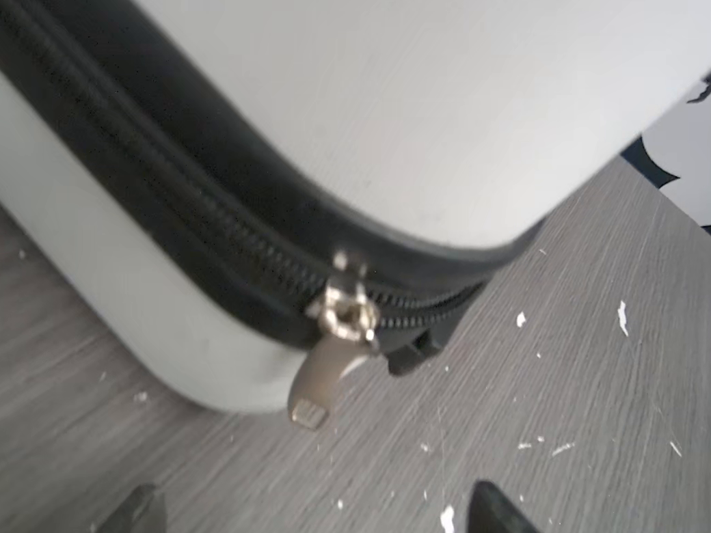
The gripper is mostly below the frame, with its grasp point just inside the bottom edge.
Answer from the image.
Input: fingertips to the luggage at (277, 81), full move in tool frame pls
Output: 0.4 cm left, then 7.8 cm up, then 1.6 cm forward
